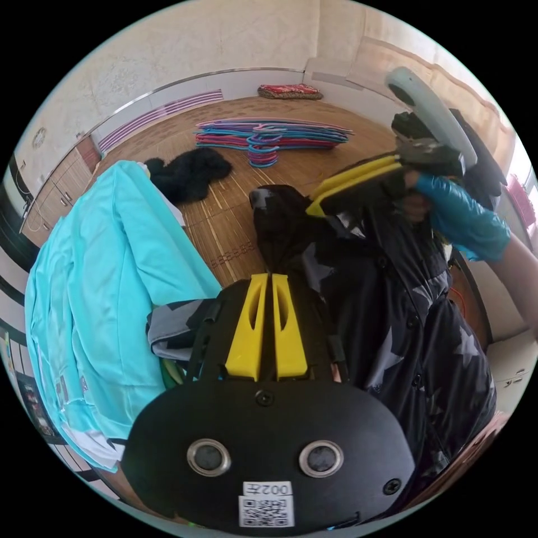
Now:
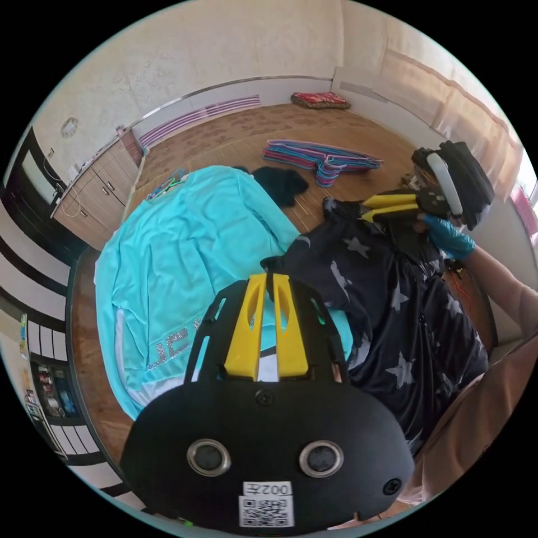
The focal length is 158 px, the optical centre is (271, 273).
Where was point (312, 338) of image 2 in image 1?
on the gripper
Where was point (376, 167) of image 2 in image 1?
[342, 140]
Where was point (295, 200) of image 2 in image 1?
[210, 190]
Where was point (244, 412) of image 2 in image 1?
on the gripper
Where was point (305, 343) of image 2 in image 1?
on the gripper
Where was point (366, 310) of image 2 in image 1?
hidden
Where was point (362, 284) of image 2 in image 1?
hidden
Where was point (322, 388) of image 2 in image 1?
on the gripper
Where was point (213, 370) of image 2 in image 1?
on the gripper
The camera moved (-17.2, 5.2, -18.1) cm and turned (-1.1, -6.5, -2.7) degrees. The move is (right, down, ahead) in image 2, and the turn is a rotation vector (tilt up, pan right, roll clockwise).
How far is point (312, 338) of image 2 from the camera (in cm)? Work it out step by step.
In image 1: it moves with the camera, so can't triangulate
Depth ≈ 7.3 cm
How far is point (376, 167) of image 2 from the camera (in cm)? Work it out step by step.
In image 1: (342, 140)
Lens distortion: too large to triangulate
Depth ≈ 50.0 cm
